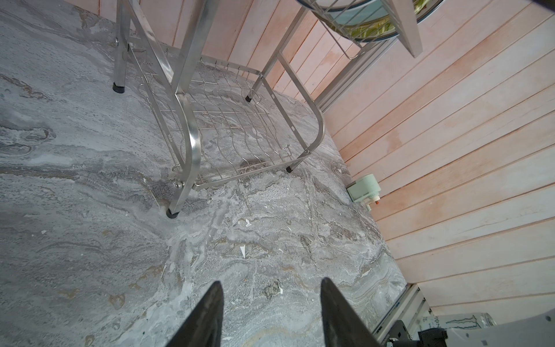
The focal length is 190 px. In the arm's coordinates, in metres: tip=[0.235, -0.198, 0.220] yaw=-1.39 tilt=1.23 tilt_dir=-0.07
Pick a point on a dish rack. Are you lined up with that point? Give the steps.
Dish rack: at (192, 134)
Where the gripper would land if it went straight down: (167, 328)
Gap right in the picture: about -0.052 m (as if seen from straight overhead; perspective puts the point's pixel right of the landing spot)
Gap up in the picture: about 0.142 m
Picture right, in the arm's axes = (cos(yaw), sin(yaw)) = (cos(-1.39), sin(-1.39)) = (0.180, -0.984)
Picture up, in the arm's axes = (-sin(yaw), cos(yaw)) = (0.984, 0.180)
Move = gap right * picture right + gap up * picture up = -0.052 * (0.180, -0.984) + 0.142 * (0.984, 0.180) = (0.130, 0.077) m
Target = tip + move = (0.235, -0.198) + (0.130, 0.077) = (0.365, -0.121) m
Distance to move = sqrt(0.130^2 + 0.077^2) = 0.151 m
Lined up (within 0.02 m)? 0.151 >= 0.02, so no
